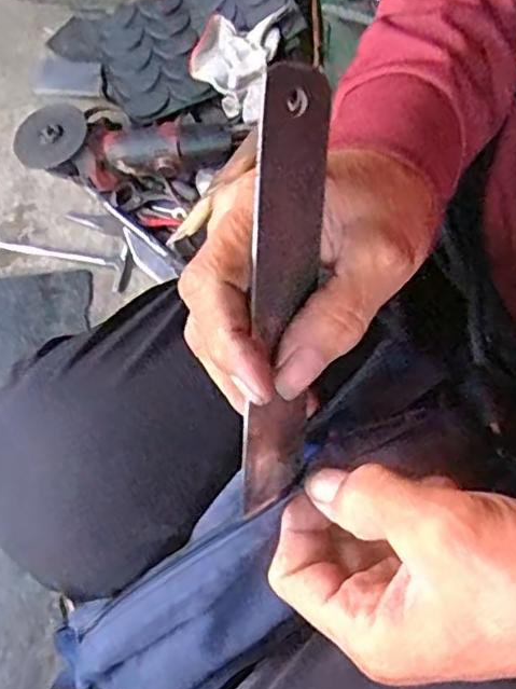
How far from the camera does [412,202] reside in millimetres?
268

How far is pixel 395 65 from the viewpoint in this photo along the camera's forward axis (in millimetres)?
310

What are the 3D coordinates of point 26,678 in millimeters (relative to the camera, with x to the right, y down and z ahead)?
(-223, 322, 660)

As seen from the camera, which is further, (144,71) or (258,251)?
(144,71)

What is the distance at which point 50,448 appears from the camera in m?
0.309

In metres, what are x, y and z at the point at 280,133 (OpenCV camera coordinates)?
(0.008, -0.071, 0.230)

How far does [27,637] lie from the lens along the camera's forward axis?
2.220ft

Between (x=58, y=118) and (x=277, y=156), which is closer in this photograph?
(x=277, y=156)

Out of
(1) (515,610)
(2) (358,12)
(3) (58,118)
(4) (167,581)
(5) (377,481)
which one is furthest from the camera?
(3) (58,118)

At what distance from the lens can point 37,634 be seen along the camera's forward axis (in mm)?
679

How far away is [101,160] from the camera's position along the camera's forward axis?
81.9cm

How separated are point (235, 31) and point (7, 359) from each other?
1.583ft

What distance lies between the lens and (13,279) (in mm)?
849

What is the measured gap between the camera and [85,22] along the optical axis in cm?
96.6

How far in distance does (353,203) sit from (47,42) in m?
0.869

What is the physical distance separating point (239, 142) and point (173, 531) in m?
0.596

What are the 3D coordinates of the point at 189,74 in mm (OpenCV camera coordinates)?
(-88, -345, 884)

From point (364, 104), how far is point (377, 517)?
175 millimetres

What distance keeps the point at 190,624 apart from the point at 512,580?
0.529 feet

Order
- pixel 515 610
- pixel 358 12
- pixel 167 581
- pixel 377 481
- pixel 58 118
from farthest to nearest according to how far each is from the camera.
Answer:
1. pixel 58 118
2. pixel 358 12
3. pixel 167 581
4. pixel 377 481
5. pixel 515 610

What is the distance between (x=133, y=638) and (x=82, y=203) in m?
0.674

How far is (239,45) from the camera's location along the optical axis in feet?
2.743

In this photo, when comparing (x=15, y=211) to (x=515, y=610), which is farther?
(x=15, y=211)
